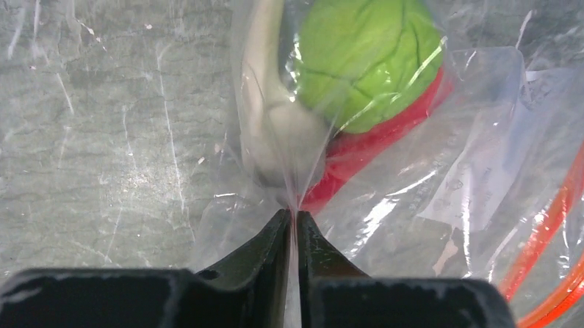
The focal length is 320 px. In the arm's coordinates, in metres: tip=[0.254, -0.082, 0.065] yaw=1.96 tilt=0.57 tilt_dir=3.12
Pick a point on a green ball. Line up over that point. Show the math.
Green ball: at (369, 53)
Where the gripper would land: (284, 193)
Gap right in the image ≈ 0.036 m
Gap up in the image ≈ 0.072 m
Image right, in the arm's axes = (cos(yaw), sin(yaw)) = (cos(1.96), sin(1.96)) = (-0.379, 0.925)
Image up, in the arm's axes = (-sin(yaw), cos(yaw)) = (-0.925, -0.379)
Move = gap right × image right + gap up × image up = 0.036 × (-0.379, 0.925) + 0.072 × (-0.925, -0.379) = (-0.080, 0.006) m
New position = tip + move = (0.254, -0.082) + (-0.080, 0.006) = (0.174, -0.076) m
Distance to move = √((-0.080)² + 0.006²) = 0.080 m
Lined up to begin with (within 0.02 m)? 0.080 ≥ 0.02, so no
